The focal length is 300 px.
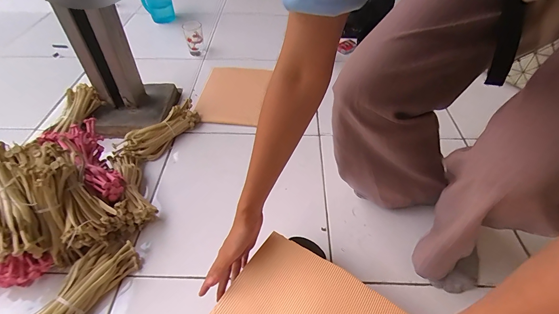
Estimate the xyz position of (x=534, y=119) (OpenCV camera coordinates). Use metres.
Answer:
(0.240, -0.035, 0.279)

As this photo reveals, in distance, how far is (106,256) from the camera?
540 mm

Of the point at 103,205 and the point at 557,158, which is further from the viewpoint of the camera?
the point at 103,205

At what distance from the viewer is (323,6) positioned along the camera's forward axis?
26.1 centimetres

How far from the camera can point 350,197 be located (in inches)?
26.31

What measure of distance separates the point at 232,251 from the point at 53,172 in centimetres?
34.7

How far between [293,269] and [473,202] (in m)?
0.27

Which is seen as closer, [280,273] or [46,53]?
[280,273]

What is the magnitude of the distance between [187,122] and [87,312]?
0.47 meters

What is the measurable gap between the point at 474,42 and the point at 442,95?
0.08 metres

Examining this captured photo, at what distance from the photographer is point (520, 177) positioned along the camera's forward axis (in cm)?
27.5

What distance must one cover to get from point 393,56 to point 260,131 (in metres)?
0.20

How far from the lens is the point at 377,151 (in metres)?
0.49

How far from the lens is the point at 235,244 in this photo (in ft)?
1.40

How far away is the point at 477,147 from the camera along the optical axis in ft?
1.05

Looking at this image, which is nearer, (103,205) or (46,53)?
(103,205)

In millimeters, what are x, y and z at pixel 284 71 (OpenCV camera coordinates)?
(5, -96, 335)

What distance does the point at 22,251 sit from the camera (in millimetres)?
458

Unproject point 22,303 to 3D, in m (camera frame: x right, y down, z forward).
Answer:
(-0.487, 0.277, 0.563)

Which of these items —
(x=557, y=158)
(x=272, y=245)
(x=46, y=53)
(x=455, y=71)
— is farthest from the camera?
(x=46, y=53)

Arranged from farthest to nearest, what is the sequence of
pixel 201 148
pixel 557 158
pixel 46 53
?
pixel 46 53 > pixel 201 148 > pixel 557 158

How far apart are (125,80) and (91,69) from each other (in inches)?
3.01

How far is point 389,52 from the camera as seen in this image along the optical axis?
388mm
